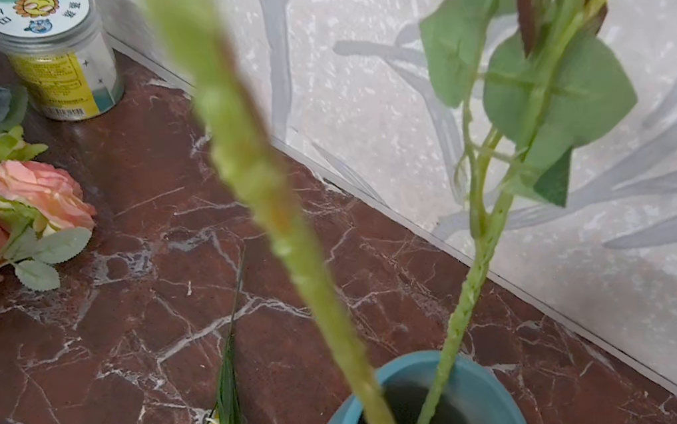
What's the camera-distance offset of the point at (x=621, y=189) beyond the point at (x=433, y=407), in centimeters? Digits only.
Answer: 15.4
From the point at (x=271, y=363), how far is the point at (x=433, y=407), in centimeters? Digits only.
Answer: 24.0
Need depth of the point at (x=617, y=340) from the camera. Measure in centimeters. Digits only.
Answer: 39.8
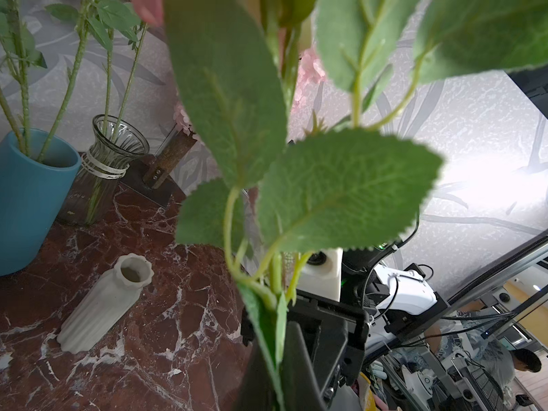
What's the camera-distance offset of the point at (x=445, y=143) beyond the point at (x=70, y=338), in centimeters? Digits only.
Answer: 30.1
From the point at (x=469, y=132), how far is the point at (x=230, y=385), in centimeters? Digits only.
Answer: 87.3
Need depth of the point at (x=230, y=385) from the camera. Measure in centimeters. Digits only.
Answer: 52.4
